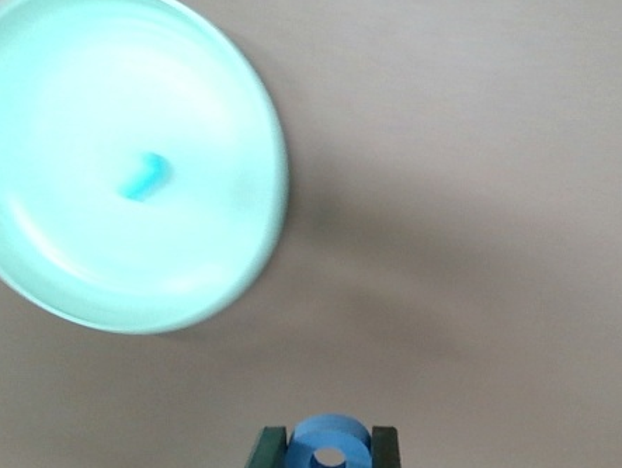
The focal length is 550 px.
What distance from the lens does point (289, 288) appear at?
345mm

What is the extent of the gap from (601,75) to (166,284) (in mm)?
283

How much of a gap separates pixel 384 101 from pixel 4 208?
237 mm

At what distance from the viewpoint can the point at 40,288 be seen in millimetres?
346

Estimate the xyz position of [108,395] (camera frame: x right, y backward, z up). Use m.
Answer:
(-0.138, -0.383, -0.111)

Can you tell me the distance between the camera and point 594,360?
0.33 meters

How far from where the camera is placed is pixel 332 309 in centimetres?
34.4

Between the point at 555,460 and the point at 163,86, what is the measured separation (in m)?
0.34

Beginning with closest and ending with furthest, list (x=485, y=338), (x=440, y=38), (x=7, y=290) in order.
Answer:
(x=440, y=38)
(x=485, y=338)
(x=7, y=290)

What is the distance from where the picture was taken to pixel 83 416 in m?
0.39

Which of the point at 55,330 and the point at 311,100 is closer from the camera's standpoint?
the point at 311,100

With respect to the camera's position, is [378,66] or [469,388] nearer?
[378,66]

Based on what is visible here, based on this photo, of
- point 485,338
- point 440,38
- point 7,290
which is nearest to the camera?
point 440,38

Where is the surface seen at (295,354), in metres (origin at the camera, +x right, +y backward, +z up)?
(-0.009, -0.355, -0.079)

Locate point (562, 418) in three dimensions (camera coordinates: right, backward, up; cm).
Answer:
(16.5, -33.9, -12.1)

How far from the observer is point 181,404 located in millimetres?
376

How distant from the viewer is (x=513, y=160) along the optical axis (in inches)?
12.08

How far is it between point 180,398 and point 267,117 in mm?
201

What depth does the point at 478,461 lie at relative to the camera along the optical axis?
354 mm

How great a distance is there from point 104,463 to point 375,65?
33.0cm

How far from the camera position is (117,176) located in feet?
1.12

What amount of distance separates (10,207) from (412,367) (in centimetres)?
26.7

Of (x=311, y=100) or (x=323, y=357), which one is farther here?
(x=323, y=357)
